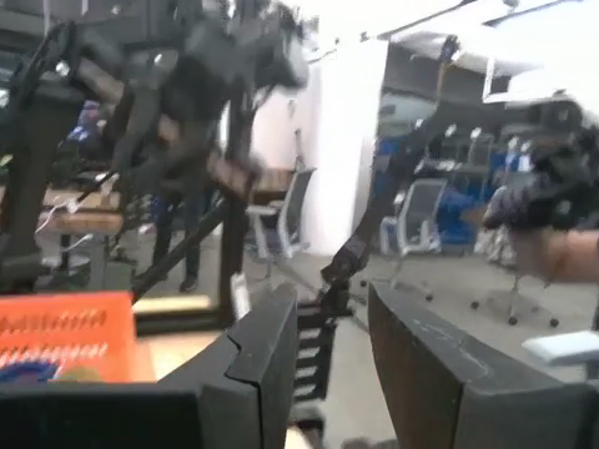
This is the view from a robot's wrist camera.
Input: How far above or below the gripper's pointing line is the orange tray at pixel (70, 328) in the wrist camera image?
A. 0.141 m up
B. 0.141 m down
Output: B. 0.141 m down
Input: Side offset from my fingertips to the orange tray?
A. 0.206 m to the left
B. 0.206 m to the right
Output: A. 0.206 m to the left
